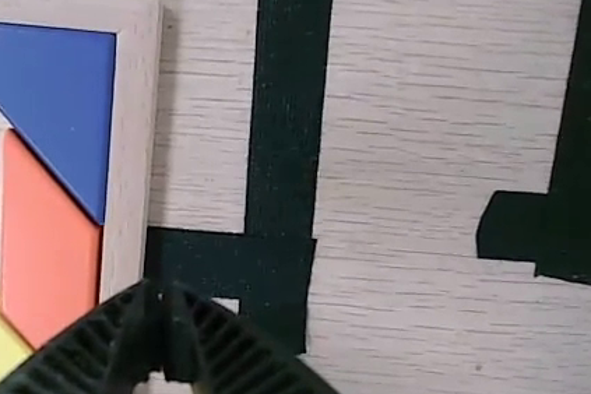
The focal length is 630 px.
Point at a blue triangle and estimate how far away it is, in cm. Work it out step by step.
Location: (48, 77)
Edges: (11, 122), (112, 35)
Apparent size = sqrt((112 - 11)^2 + (122 - 35)^2) = 133 px
Physical size ≈ 3.4 cm
Distance = focal length * physical size / apparent size = 630 * 3.4 / 133 = 16.1 cm
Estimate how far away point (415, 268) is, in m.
0.172
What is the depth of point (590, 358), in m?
0.175
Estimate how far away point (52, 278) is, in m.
0.169
